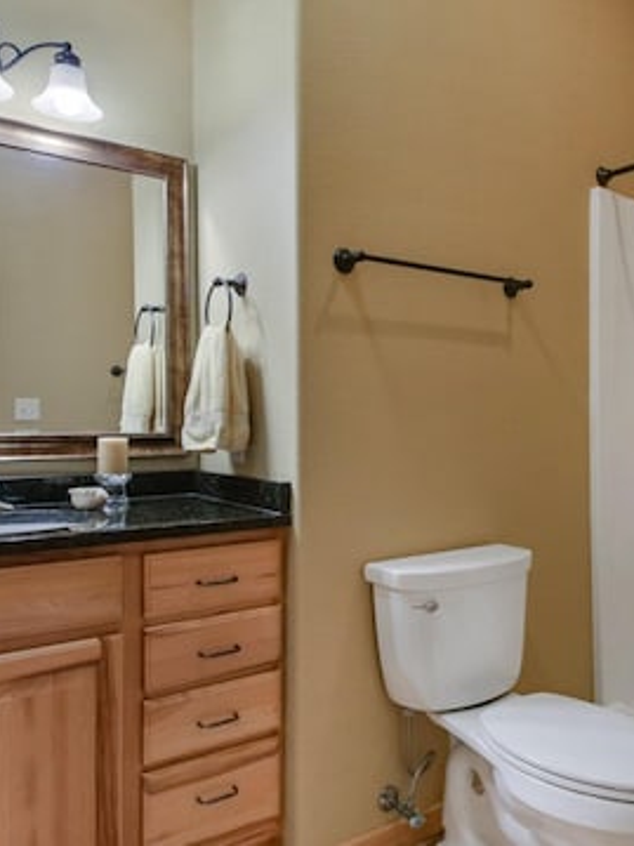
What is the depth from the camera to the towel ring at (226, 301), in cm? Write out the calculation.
Edges: (218, 276), (210, 324)
Real size across the line of sight ~ 13.8 cm
Size in pixels = sqrt((218 - 210)**2 + (324 - 276)**2) = 49 px
Focal length ~ 710 px
Depth = focal length * real size / size in pixels = 710 * 13.8 / 49 = 200.0 cm
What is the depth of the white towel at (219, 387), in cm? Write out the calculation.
Edges: (215, 323), (215, 451)
Real size across the line of sight ~ 32.1 cm
Size in pixels = 451 - 323 = 128 px
Depth = focal length * real size / size in pixels = 710 * 32.1 / 128 = 178.1 cm
